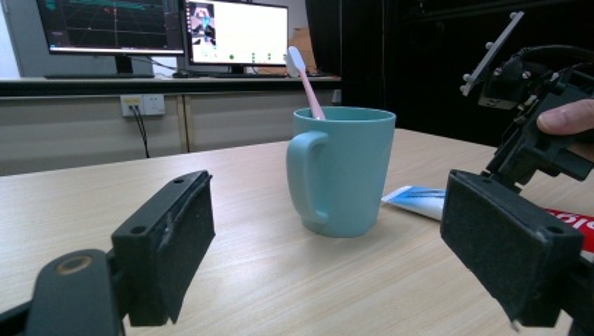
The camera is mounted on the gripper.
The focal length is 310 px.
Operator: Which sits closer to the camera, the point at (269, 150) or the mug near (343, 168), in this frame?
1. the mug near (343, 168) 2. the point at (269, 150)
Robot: 1
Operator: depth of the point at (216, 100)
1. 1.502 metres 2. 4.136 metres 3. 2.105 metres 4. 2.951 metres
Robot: 1
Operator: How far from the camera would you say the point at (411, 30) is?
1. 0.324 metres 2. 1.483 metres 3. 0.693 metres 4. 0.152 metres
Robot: 2
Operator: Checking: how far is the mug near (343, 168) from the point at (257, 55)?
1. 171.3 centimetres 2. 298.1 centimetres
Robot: 1
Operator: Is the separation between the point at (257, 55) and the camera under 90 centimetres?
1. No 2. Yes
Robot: 1
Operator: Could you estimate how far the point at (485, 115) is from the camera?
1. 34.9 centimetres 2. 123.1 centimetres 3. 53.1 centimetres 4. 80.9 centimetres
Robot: 2
